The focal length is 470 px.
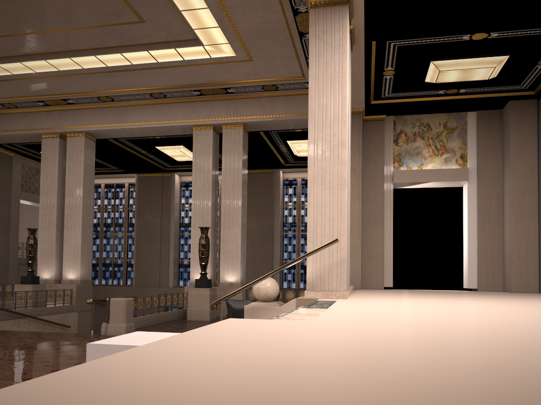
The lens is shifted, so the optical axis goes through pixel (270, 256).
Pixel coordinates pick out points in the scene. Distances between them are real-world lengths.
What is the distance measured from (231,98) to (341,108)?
7912 millimetres

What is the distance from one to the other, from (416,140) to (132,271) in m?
15.7

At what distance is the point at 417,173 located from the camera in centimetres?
1404

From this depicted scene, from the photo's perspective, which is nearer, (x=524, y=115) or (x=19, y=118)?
(x=524, y=115)

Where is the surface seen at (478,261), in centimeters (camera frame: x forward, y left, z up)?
(1367, -612, -16)

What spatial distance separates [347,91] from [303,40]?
4224 millimetres

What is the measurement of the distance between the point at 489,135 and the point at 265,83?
22.5ft

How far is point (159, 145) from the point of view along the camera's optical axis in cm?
1869

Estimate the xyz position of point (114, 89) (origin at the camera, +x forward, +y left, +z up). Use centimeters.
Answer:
(1506, 505, 540)

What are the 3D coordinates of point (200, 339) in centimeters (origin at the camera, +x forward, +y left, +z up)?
(286, 43, -51)

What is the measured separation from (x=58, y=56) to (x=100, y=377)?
13.7 meters

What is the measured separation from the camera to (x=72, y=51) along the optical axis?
12.8m

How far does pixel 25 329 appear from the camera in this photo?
13.6 m

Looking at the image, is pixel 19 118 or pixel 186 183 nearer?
pixel 19 118

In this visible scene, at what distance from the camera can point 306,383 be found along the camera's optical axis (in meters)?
1.74

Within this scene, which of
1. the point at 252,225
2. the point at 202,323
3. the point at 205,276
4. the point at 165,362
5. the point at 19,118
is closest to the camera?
the point at 165,362

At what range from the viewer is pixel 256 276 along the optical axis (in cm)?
2188

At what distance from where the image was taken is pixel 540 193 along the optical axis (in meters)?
12.9

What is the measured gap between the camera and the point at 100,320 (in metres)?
23.7

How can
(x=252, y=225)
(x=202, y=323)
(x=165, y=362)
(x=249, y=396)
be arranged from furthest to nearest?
(x=252, y=225), (x=202, y=323), (x=165, y=362), (x=249, y=396)

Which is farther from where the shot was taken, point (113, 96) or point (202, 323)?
point (113, 96)

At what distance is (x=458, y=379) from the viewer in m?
1.83

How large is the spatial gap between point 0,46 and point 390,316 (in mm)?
13188
